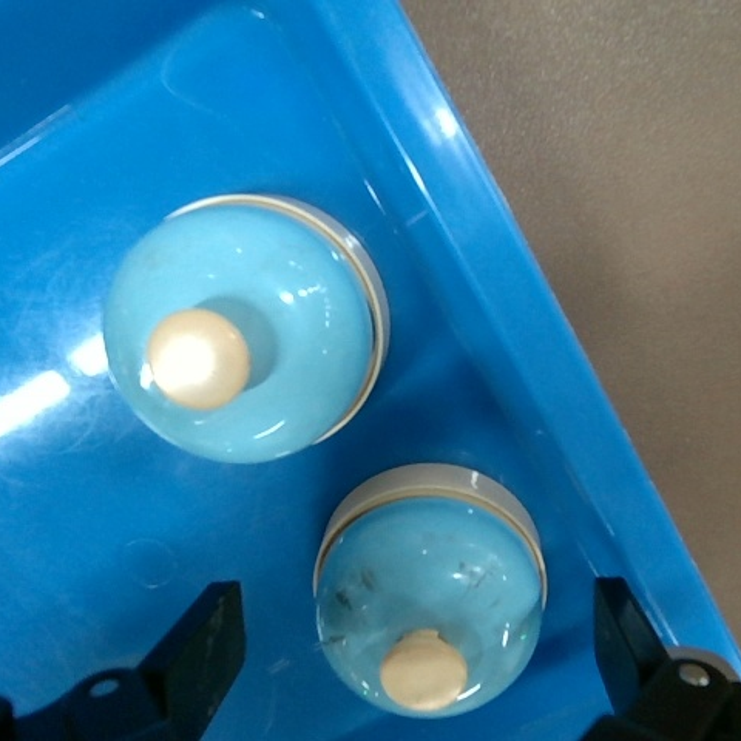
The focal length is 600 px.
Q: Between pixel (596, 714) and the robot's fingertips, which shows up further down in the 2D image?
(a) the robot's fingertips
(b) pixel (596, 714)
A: (b) pixel (596, 714)
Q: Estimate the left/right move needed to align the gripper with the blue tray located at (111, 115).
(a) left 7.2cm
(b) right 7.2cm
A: (a) left 7.2cm
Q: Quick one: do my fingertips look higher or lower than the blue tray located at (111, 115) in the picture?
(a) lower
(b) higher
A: (a) lower
